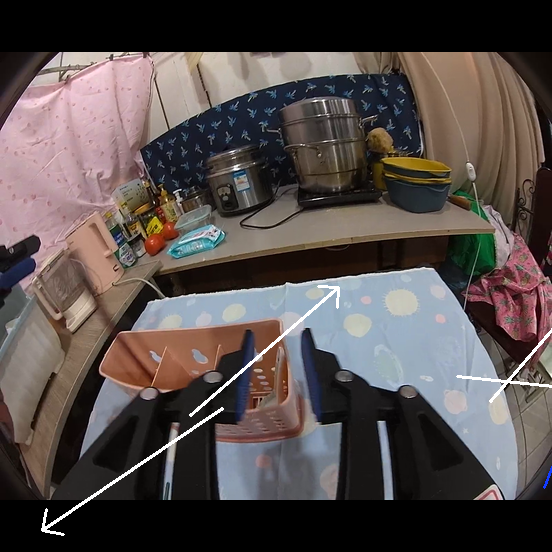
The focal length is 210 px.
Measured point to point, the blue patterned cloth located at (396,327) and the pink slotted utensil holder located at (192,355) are two hundred eighty-two millimetres apart.
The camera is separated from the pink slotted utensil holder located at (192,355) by one hundred ninety-eight millimetres.
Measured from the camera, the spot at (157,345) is one hundred ninety-four millimetres away.
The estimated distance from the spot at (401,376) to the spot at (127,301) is six hundred five millimetres.
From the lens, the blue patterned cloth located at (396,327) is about two hundred eighty-five millimetres away.
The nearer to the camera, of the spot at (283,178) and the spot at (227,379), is the spot at (227,379).
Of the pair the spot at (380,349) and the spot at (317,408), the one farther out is the spot at (380,349).
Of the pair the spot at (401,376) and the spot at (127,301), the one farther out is the spot at (127,301).
